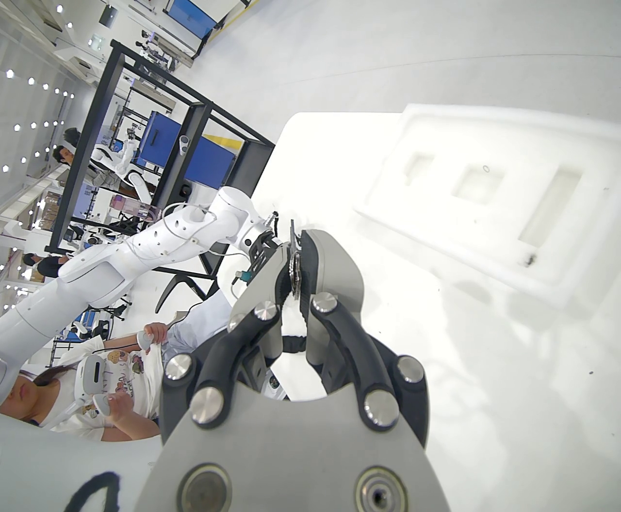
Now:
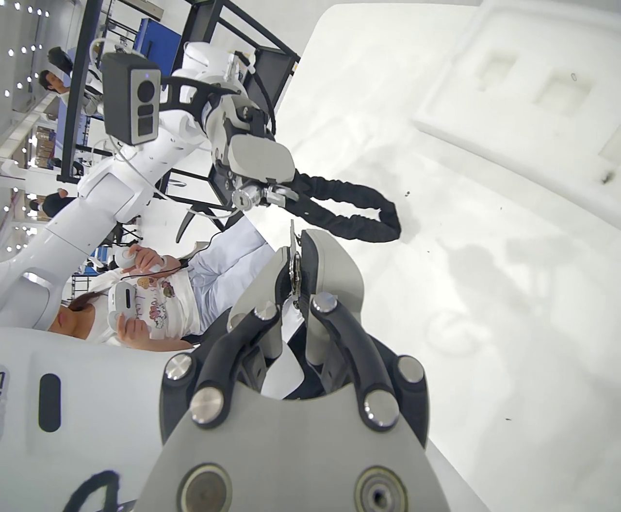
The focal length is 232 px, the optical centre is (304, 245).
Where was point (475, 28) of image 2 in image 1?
[400, 134]
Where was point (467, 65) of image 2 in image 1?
[396, 164]
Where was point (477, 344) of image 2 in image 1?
[433, 437]
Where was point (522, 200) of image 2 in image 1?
[457, 281]
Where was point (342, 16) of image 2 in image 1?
[305, 121]
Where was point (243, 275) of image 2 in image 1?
hidden
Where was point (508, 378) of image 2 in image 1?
[468, 477]
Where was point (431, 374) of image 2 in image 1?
hidden
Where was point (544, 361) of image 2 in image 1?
[501, 457]
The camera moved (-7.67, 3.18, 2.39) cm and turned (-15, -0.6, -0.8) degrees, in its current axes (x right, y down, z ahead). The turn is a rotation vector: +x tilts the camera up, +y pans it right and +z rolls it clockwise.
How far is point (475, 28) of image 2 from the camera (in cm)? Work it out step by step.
In image 1: (400, 134)
Lens distortion: too large to triangulate
Estimated depth ≈ 29.9 cm
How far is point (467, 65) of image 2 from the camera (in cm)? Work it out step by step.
In image 1: (396, 164)
Lens distortion: too large to triangulate
Estimated depth ≈ 31.1 cm
